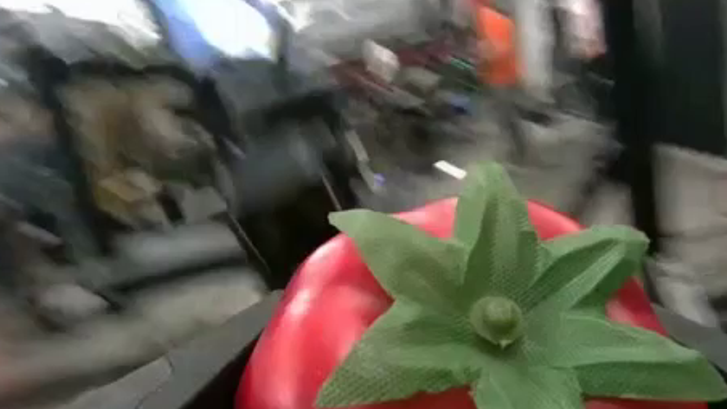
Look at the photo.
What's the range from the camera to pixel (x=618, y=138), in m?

0.47 m.

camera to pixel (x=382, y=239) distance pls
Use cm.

7 cm.

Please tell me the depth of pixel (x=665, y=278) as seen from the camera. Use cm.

49 cm.

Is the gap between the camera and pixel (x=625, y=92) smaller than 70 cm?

Yes.

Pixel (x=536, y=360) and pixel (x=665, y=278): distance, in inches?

20 in.

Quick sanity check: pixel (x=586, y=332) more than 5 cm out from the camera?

Yes.

